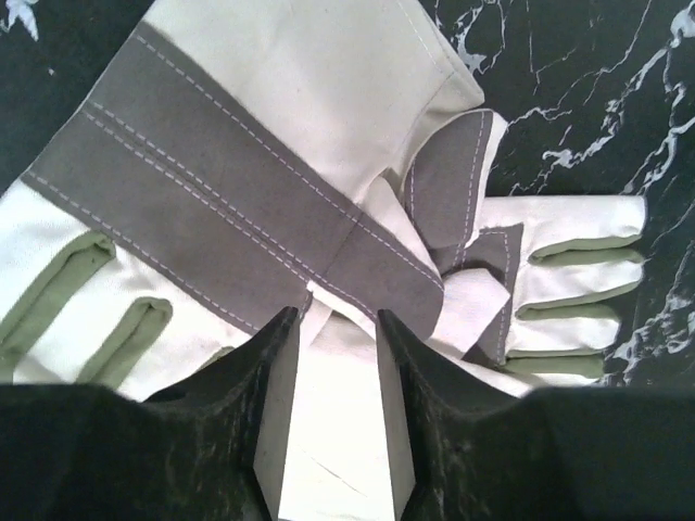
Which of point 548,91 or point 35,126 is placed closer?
point 35,126

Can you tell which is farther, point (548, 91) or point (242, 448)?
point (548, 91)

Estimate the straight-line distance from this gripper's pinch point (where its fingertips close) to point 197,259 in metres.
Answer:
0.069

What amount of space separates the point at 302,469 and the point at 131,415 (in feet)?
0.727

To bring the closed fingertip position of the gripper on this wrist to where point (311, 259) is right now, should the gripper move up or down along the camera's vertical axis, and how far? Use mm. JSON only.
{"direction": "up", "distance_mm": 21}

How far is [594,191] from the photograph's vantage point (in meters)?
0.253

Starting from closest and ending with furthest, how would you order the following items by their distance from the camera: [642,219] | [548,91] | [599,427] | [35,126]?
1. [599,427]
2. [35,126]
3. [548,91]
4. [642,219]

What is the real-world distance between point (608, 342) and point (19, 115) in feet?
1.099

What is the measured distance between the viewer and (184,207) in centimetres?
17.8

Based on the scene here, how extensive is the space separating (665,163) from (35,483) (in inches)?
13.12

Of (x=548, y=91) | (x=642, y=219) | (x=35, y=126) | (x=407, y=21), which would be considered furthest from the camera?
(x=642, y=219)

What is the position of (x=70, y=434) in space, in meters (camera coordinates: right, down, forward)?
(-0.021, 0.013, 0.032)

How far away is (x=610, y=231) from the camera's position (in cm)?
25.0

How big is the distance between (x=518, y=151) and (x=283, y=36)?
0.135 m

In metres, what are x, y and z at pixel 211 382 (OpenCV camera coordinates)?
(-0.025, 0.023, 0.082)

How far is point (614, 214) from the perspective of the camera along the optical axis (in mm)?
247

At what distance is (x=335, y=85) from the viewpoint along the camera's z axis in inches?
7.46

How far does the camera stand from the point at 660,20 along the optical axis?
0.757 feet

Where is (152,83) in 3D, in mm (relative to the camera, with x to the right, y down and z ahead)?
(-75, -73, 170)

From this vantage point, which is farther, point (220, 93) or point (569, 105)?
point (569, 105)

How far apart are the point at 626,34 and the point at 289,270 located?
221 mm

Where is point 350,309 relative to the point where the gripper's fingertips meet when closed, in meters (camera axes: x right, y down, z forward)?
(0.006, 0.003, 0.056)

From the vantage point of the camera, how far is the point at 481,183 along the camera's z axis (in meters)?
0.202

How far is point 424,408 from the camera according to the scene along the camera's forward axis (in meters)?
0.069

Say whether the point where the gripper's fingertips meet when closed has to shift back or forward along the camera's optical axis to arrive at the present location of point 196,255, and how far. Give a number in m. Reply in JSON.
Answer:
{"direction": "forward", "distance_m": 0.029}

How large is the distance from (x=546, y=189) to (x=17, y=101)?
25.5cm

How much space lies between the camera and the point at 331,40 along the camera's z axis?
0.602ft
